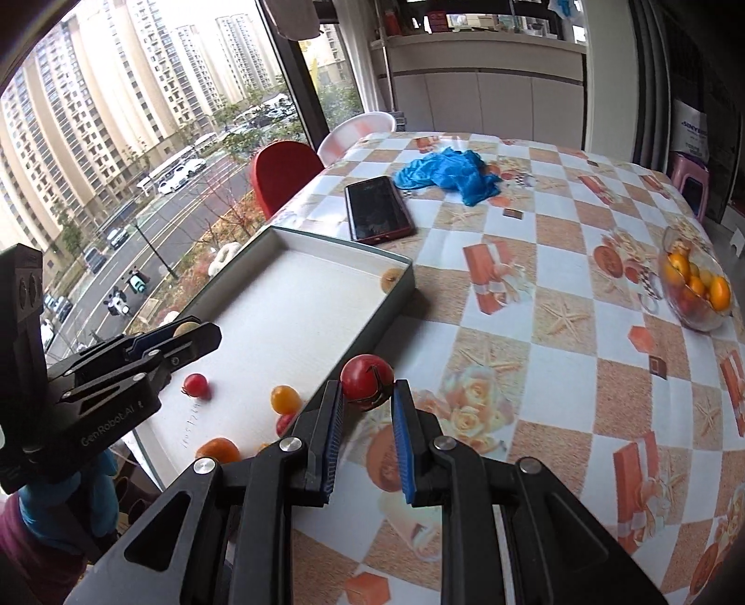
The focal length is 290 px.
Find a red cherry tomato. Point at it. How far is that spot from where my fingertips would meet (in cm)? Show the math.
Where the fingertips would meet: at (367, 397), depth ≈ 12.9 cm
Red cherry tomato: at (366, 376), depth ≈ 11.3 cm
Forward = object depth - fingertip depth = 11.3 - 12.9 = -1.6 cm
Right of the fingertips ≈ -0.1 cm
Down from the fingertips ≈ -1.3 cm
Distance = sqrt(forward^2 + right^2 + down^2) = sqrt((-1.6)^2 + (-0.1)^2 + (-1.3)^2) = 2.1 cm
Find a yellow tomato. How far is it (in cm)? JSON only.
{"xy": [285, 398], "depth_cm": 20.6}
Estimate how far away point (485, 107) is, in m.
1.114
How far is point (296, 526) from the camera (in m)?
0.162
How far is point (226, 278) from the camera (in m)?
0.322
